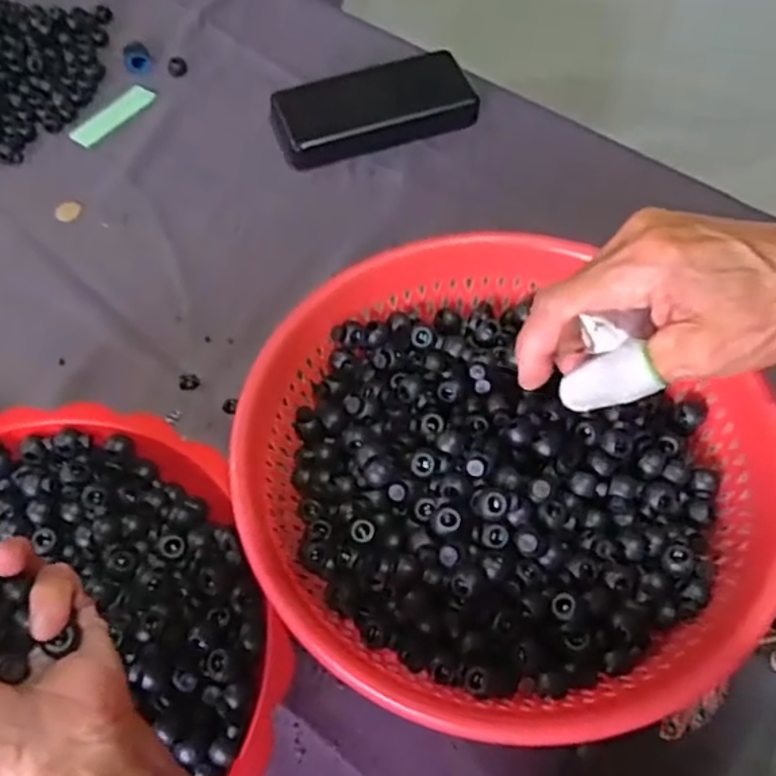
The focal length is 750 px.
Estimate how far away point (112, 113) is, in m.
0.64
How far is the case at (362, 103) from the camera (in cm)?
60.7
